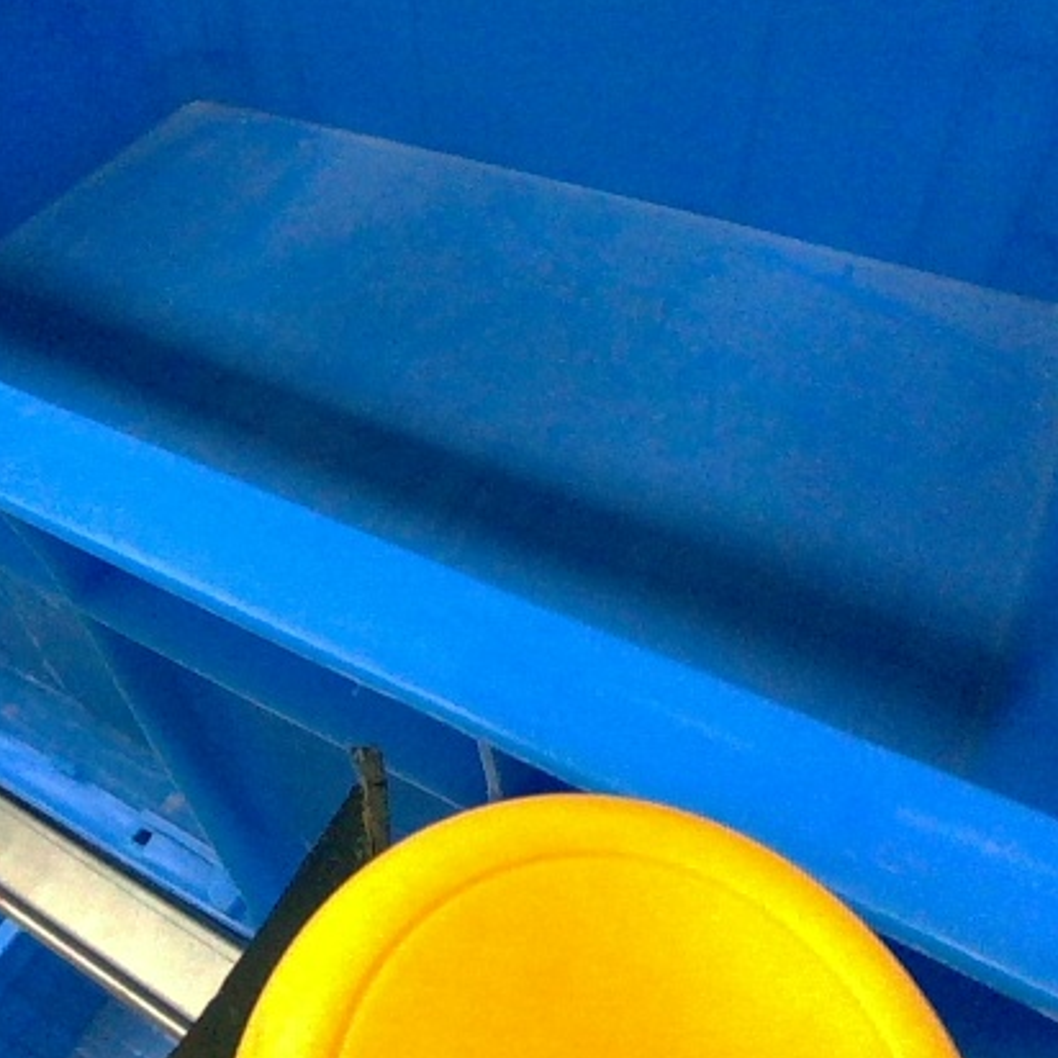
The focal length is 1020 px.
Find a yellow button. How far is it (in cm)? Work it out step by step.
Location: (609, 1007)
Opposite edges: (265, 987), (915, 987)
Size in pixels = 915 − 265 = 650 px
Physical size ≈ 4.0 cm
Distance from the camera = focal length × physical size / size in pixels = 1020 × 4.0 / 650 = 6.3 cm
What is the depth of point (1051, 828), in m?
0.091
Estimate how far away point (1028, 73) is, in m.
0.286
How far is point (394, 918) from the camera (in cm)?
6.4
